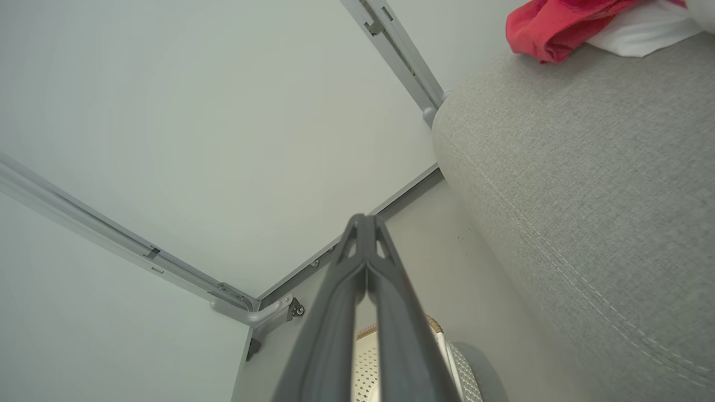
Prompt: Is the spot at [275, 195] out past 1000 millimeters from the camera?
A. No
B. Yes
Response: A.

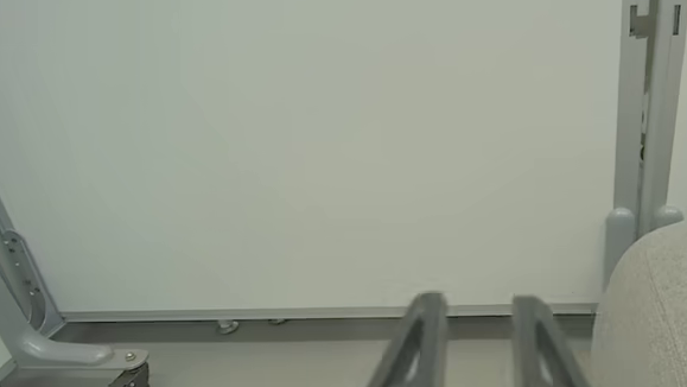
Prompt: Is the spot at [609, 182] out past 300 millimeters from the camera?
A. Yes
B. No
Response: A.

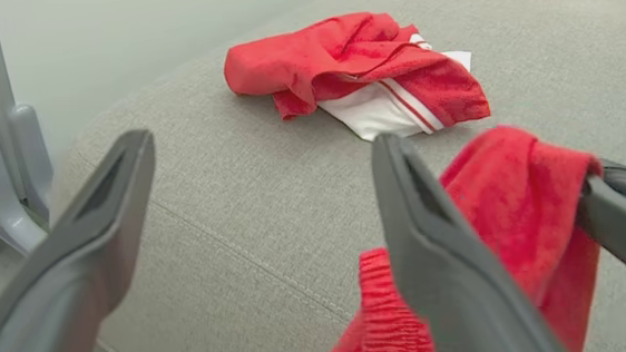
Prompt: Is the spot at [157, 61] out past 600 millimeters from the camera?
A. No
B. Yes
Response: B.

